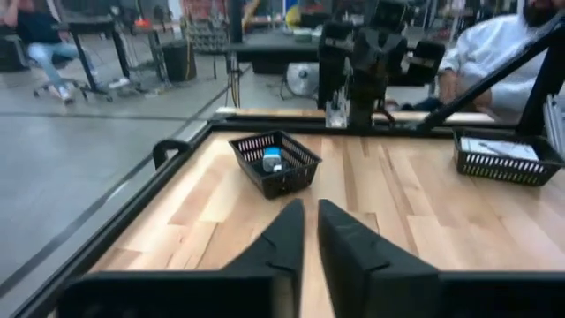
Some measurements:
what depth is the table near (x=388, y=194) at

Depth: 0.49 m.

Assess if the surface at (x=114, y=198) is at a larger distance from the camera than the surface at (x=279, y=217).

Yep

What distance is the surface at (x=220, y=39) from the camera at?

Roughly 4.89 m from the viewpoint.

